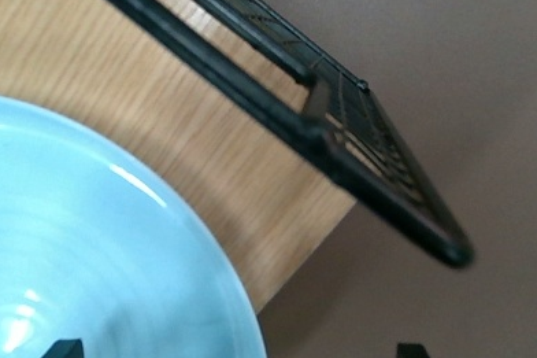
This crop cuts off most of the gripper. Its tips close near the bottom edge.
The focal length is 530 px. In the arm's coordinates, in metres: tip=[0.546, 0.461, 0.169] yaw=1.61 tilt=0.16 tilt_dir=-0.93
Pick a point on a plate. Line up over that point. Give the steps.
Plate: pixel (4, 231)
Spot straight below the gripper: (246, 353)
Gap right in the image: about -0.083 m
Gap up in the image: about 0.034 m
Image right, in the arm's axes = (cos(yaw), sin(yaw)) = (cos(1.61), sin(1.61)) = (-0.039, 0.999)
Image up, in the arm's axes = (-sin(yaw), cos(yaw)) = (-0.999, -0.039)
Move = gap right * image right + gap up * image up = -0.083 * (-0.039, 0.999) + 0.034 * (-0.999, -0.039) = (-0.031, -0.084) m
New position = tip + move = (0.546, 0.461) + (-0.031, -0.084) = (0.515, 0.377) m
Distance to move = sqrt((-0.031)^2 + (-0.084)^2) = 0.090 m
Lined up to begin with (within 0.02 m)? 0.090 >= 0.02, so no
